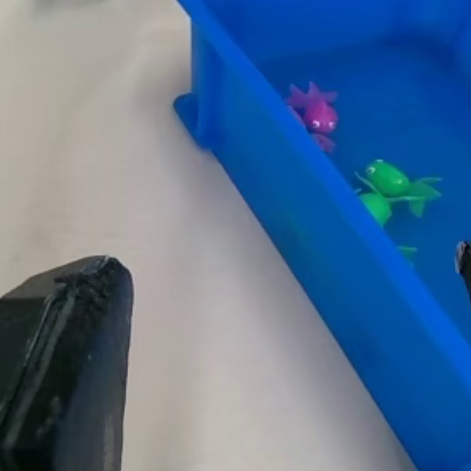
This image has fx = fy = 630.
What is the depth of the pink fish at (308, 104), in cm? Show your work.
Real size ≈ 2.9 cm
Edges: (289, 96), (336, 117)
Size in pixels = √((336 − 289)² + (117 − 96)²) = 51 px
Distance = focal length × real size ÷ size in pixels = 630 × 2.9 ÷ 51 = 35.8 cm
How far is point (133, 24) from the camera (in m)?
0.429
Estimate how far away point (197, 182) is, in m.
0.347
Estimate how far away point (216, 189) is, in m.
0.345
